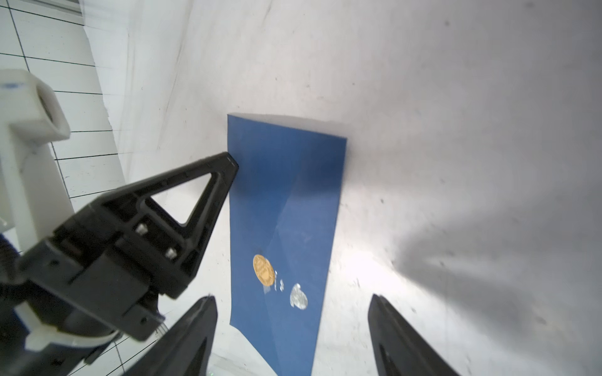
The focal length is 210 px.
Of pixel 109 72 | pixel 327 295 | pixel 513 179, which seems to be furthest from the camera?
pixel 109 72

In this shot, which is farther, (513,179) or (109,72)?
(109,72)

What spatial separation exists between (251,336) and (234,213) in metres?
0.131

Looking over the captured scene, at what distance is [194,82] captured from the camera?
197mm

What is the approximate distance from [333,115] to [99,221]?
0.425ft

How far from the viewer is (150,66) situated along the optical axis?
0.847 feet

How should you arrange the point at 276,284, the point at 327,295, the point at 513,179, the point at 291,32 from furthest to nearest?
the point at 276,284, the point at 327,295, the point at 291,32, the point at 513,179

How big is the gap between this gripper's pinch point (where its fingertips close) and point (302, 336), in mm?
95

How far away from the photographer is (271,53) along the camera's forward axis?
0.129 meters

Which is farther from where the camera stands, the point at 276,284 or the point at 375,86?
the point at 276,284

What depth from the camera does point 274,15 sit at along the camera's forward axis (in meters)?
0.122

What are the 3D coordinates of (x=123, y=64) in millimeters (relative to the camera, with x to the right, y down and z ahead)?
(-266, -181, 329)

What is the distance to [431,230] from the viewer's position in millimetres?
92

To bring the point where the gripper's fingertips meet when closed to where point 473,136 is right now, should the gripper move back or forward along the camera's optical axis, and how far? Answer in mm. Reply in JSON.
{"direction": "back", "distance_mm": 19}

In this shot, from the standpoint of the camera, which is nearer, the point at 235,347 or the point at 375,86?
the point at 375,86

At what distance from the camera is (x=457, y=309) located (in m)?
0.091

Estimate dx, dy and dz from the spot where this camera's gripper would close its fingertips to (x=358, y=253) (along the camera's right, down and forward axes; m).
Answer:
(0.036, -0.016, 0.023)

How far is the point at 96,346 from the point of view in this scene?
0.123 m

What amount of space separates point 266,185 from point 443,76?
11.6cm

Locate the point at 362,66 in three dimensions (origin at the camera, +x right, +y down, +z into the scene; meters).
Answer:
(0.032, -0.052, 0.096)

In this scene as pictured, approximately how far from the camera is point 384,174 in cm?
10.0

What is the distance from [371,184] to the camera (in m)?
0.105

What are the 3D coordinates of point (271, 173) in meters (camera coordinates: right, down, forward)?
(-0.015, -0.010, 0.152)

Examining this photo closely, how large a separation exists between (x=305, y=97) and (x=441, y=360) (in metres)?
0.117

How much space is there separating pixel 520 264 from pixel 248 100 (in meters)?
0.161

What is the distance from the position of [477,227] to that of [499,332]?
4.1 centimetres

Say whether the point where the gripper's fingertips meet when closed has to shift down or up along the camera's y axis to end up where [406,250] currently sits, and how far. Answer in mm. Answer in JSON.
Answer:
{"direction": "up", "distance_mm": 23}
